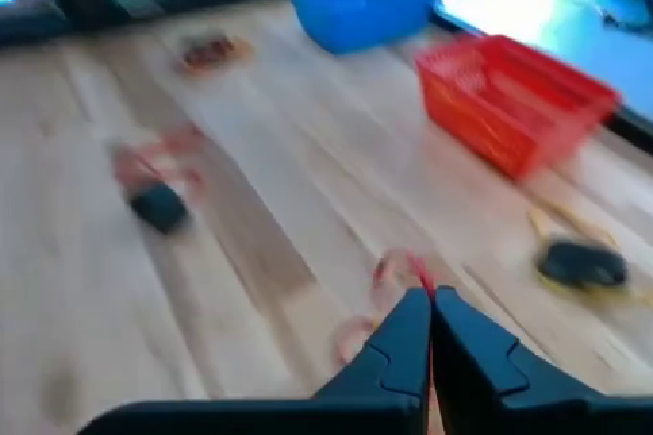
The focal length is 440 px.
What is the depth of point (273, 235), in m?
0.317
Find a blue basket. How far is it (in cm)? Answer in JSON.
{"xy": [354, 19], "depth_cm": 47.9}
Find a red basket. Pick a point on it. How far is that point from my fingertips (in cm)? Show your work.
Where the fingertips would meet: pixel (435, 307), depth ≈ 10.9 cm
Red basket: pixel (514, 101), depth ≈ 44.0 cm
Forward = object depth - fingertip depth = 44.0 - 10.9 = 33.1 cm
Right of the fingertips ≈ 11.2 cm
Down from the fingertips ≈ -15.0 cm
Total distance = √(forward² + right² + down²) = √(33.1² + 11.2² + (-15.0)²) = 38.0 cm
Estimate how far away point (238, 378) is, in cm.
24.5
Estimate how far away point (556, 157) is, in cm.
37.0
